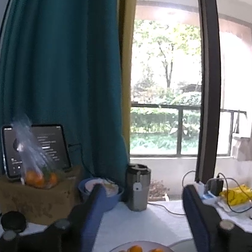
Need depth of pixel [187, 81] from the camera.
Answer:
112.8 centimetres.
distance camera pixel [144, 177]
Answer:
59.8 centimetres.
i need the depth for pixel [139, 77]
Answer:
113.8 centimetres.
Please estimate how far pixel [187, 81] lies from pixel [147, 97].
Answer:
28.2 centimetres.
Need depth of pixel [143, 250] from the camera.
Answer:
39.0 centimetres.
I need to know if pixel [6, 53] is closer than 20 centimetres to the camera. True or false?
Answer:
False.
